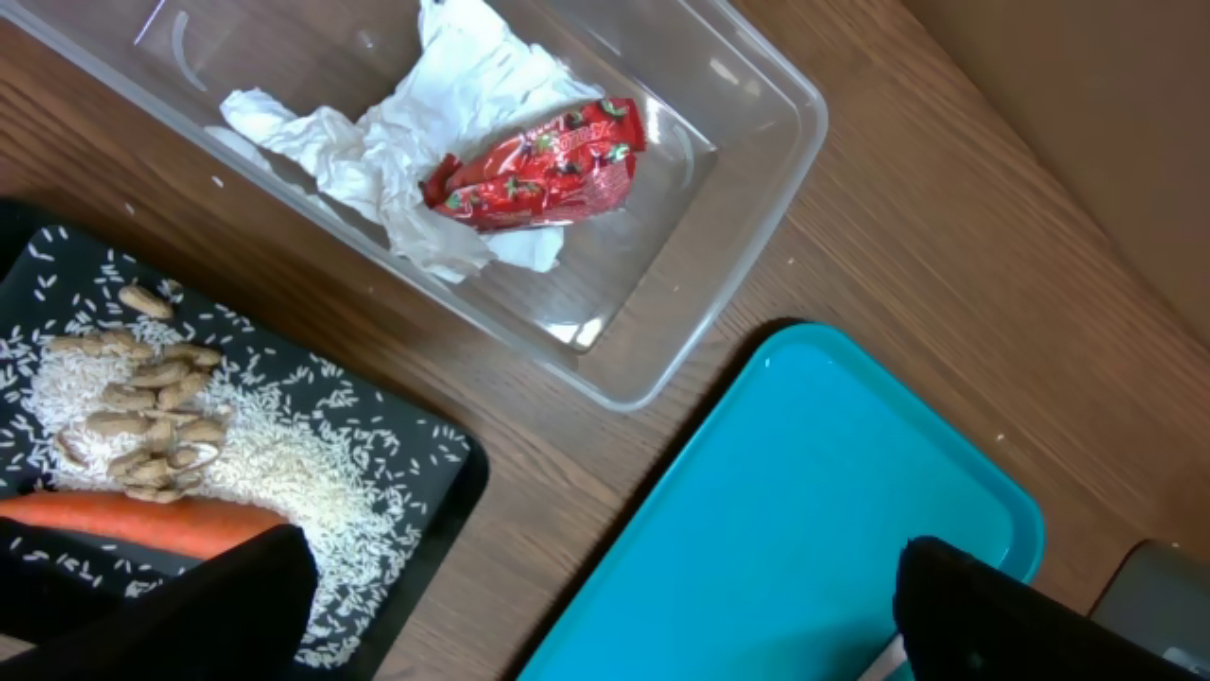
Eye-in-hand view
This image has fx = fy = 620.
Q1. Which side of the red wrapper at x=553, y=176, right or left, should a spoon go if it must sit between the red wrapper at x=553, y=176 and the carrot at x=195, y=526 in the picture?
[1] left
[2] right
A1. 1

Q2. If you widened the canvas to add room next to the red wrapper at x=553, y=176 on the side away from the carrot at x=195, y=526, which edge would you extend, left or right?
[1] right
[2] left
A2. 1

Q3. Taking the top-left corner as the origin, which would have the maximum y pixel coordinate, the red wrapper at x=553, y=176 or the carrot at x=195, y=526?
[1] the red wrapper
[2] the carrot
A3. 2

